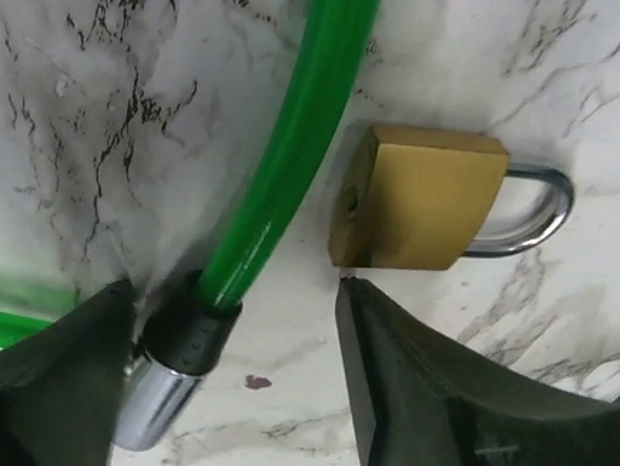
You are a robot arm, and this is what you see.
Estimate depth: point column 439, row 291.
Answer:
Roughly 166 mm.
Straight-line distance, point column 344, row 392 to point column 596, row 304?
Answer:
Roughly 85 mm.
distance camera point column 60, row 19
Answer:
Estimated at 99 mm.
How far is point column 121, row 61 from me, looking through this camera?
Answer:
Roughly 106 mm.
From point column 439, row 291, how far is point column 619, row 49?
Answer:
The distance is about 77 mm.
